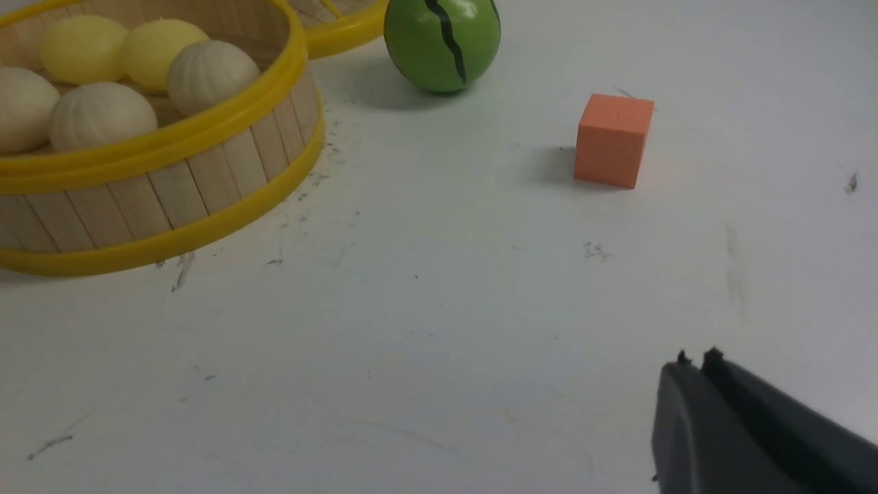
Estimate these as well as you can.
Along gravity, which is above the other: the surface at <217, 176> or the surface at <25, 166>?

The surface at <25, 166>

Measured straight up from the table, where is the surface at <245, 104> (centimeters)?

About 6.1 centimetres

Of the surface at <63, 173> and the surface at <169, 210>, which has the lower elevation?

The surface at <169, 210>

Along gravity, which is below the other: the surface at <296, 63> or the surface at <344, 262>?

The surface at <344, 262>

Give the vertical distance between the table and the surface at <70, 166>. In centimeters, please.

About 6.2 centimetres

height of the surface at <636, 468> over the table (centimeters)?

About 0.0 centimetres

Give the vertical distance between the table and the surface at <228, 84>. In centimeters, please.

About 5.2 centimetres

